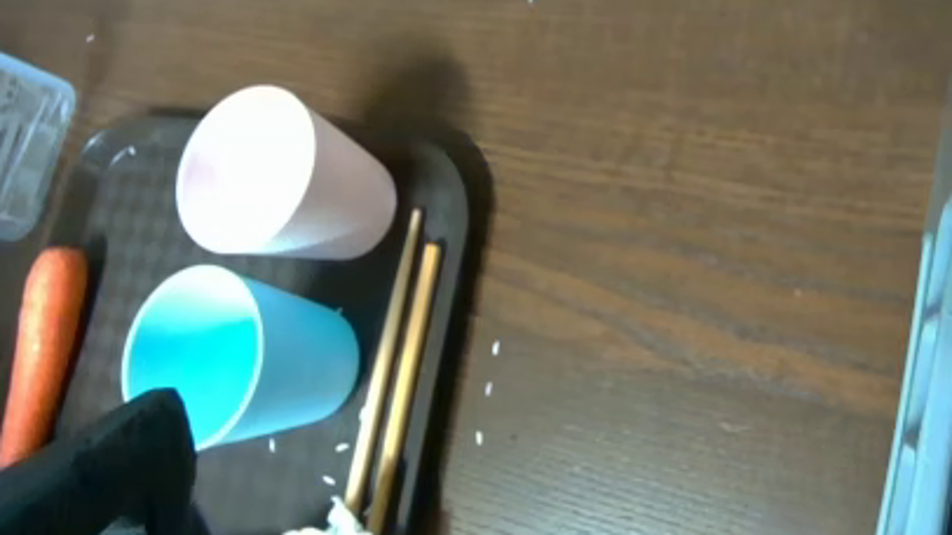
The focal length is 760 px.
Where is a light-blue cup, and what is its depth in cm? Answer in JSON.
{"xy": [263, 390], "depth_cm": 31.3}
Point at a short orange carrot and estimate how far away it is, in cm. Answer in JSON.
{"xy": [62, 273], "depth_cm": 44.9}
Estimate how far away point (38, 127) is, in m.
0.497
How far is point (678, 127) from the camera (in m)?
0.366
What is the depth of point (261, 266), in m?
0.426
